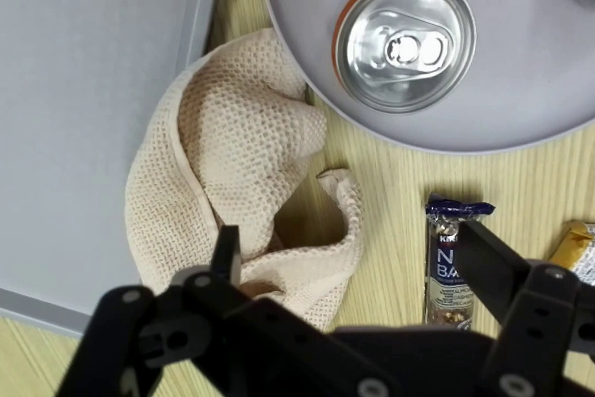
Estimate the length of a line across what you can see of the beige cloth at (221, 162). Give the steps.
Real size ≈ 14.6 cm
Edge pixels: (141, 145), (358, 192)
Apparent size = √((358 − 141)² + (192 − 145)²) = 222 px
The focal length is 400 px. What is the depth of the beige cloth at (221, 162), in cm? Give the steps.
Depth = focal length × real size / apparent size = 400 × 14.6 / 222 = 26.3 cm
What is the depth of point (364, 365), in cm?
7.4
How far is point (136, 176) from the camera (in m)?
0.276
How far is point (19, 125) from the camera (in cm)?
31.4
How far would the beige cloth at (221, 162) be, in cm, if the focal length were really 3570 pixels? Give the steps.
Depth = focal length × real size / apparent size = 3570 × 14.6 / 222 = 234.8 cm
